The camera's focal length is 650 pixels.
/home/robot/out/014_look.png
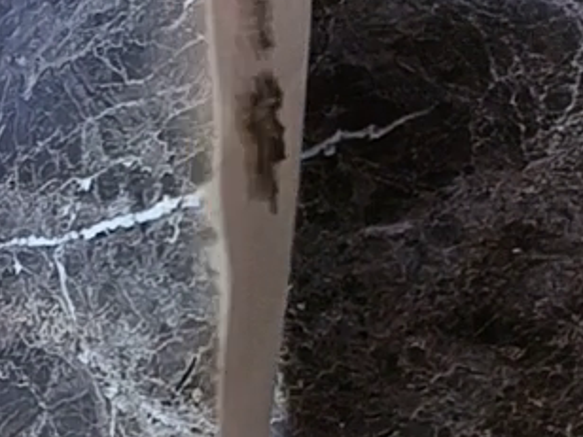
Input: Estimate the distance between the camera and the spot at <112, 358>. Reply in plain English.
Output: The z-distance from the camera to the spot at <112, 358> is 26.8 centimetres.
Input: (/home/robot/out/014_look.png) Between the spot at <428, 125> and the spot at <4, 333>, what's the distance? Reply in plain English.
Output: The vector from the spot at <428, 125> to the spot at <4, 333> has a length of 25.6 centimetres.
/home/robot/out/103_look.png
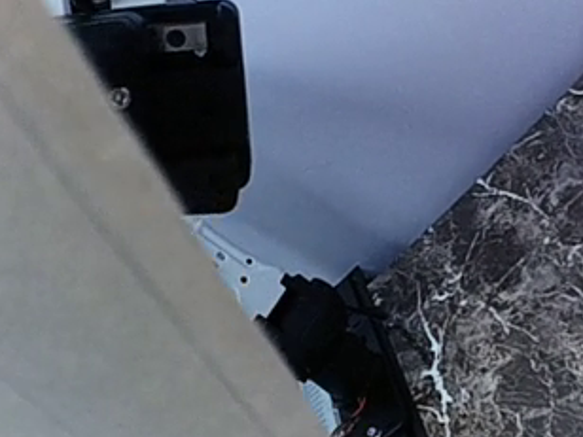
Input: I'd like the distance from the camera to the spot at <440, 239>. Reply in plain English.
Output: The depth at the spot at <440, 239> is 75.0 centimetres.
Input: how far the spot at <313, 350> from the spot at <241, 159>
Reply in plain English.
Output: Between the spot at <313, 350> and the spot at <241, 159>, the distance is 39.4 centimetres.
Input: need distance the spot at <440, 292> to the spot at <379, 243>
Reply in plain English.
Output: The vector from the spot at <440, 292> to the spot at <379, 243> has a length of 15.1 centimetres.
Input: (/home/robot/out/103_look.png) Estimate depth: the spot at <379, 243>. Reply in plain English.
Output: Measured from the camera, the spot at <379, 243> is 81.5 centimetres away.
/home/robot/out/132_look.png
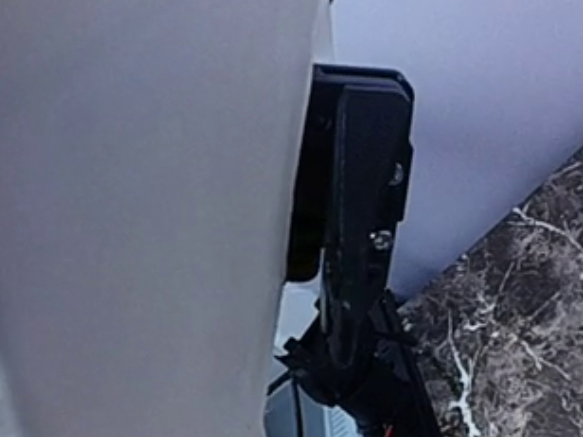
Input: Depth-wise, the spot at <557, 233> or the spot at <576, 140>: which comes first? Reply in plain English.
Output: Of the spot at <557, 233> and the spot at <576, 140>, the shallower in depth is the spot at <557, 233>.
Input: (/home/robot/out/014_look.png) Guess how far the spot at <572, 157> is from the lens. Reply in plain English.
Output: The distance between the lens and the spot at <572, 157> is 16.6 centimetres.
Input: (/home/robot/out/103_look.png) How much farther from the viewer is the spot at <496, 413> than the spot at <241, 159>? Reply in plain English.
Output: Along the viewing axis, the spot at <496, 413> lies beyond the spot at <241, 159> by 28.7 centimetres.
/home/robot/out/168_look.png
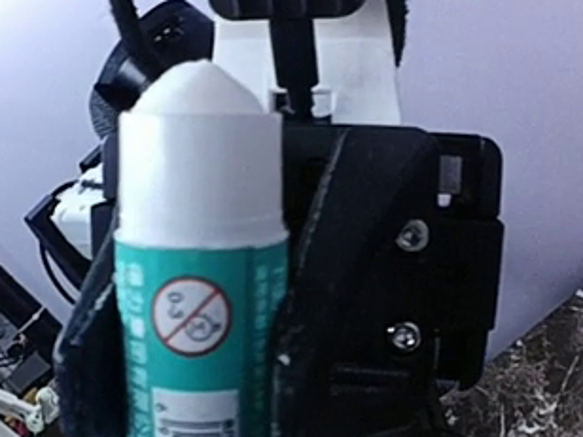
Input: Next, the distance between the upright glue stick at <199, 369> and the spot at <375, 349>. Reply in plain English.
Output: Measured point to point, the upright glue stick at <199, 369> and the spot at <375, 349> are 6.4 centimetres apart.
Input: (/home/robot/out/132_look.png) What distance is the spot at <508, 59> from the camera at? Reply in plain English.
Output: The camera is separated from the spot at <508, 59> by 72.1 centimetres.
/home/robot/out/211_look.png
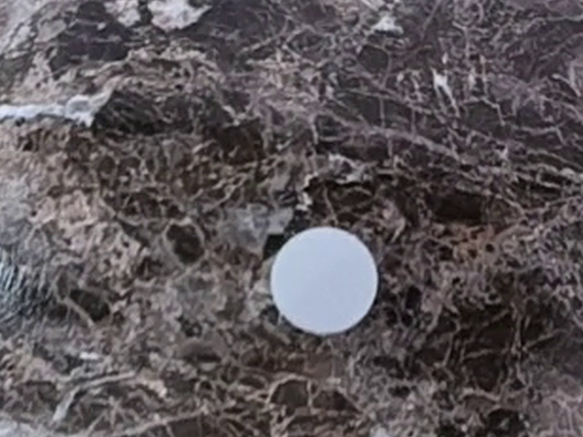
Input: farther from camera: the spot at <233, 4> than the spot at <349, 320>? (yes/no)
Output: yes
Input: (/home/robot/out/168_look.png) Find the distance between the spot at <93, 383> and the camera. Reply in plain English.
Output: The camera sees the spot at <93, 383> at a depth of 8.1 centimetres.
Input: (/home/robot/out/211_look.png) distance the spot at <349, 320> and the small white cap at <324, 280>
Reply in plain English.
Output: Taking depth into account, the spot at <349, 320> and the small white cap at <324, 280> are 1.0 centimetres apart.
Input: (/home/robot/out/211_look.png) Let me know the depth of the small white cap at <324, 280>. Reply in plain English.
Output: Judging by eye, the small white cap at <324, 280> is 14.1 centimetres from the camera.
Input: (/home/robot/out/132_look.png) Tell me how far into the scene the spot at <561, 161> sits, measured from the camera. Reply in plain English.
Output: The distance from the camera to the spot at <561, 161> comes out to 76.5 centimetres.
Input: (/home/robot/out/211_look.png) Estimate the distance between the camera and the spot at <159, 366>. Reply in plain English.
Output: The estimated depth of the spot at <159, 366> from the camera is 15.8 centimetres.
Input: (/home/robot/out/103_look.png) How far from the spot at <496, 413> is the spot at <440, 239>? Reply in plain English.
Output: The distance from the spot at <440, 239> to the spot at <496, 413> is 28.3 centimetres.
